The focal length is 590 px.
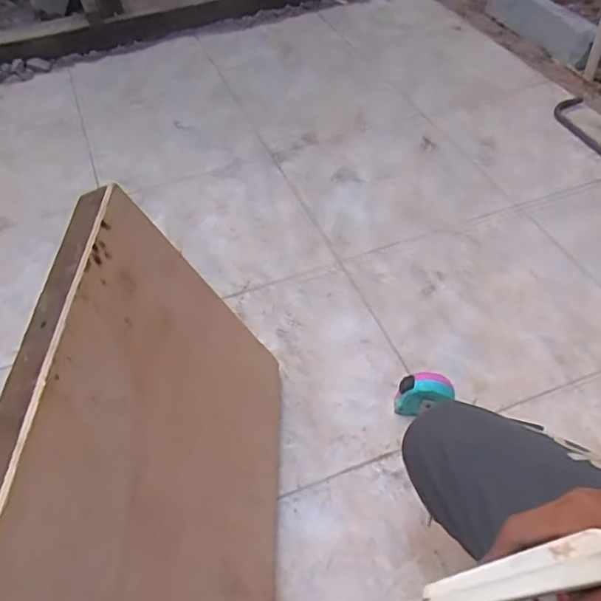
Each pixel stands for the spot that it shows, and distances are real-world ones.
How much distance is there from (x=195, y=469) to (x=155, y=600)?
0.464 ft

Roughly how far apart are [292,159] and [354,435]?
758 mm

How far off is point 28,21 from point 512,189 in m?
1.81

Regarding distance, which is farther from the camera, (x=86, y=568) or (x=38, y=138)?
(x=38, y=138)

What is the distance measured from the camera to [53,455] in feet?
1.56

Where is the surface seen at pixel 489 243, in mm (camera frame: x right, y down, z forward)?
(362, -109, 1127)

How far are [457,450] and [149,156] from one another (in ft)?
3.73

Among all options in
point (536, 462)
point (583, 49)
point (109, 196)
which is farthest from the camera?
point (583, 49)

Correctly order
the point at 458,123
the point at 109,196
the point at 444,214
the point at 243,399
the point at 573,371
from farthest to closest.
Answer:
the point at 458,123, the point at 444,214, the point at 573,371, the point at 243,399, the point at 109,196

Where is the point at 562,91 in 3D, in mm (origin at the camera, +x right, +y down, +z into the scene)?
(677, -541, 1523)

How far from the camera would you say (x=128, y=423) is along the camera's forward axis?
572 mm

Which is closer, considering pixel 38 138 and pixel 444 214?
pixel 444 214

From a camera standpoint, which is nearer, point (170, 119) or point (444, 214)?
point (444, 214)

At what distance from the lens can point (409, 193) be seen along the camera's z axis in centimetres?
126.9

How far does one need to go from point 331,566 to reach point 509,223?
74.2cm

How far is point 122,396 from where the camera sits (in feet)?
1.90

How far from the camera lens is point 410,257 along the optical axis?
1115 mm

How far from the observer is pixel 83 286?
58.2 centimetres

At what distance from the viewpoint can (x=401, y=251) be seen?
3.699ft

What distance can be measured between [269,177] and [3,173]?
65.6 centimetres

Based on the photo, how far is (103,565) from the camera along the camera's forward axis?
489mm

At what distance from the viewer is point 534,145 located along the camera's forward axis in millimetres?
1339

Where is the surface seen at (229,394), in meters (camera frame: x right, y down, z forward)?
(-0.092, 0.123, 0.770)
